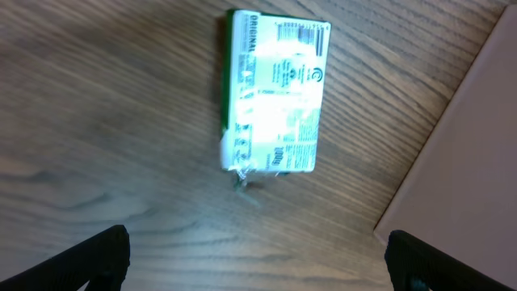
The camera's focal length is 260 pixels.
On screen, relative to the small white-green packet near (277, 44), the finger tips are lower.
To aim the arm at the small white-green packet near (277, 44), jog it 1.0 centimeters right and 6.0 centimeters up.
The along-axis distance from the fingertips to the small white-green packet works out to 7.2 centimeters.
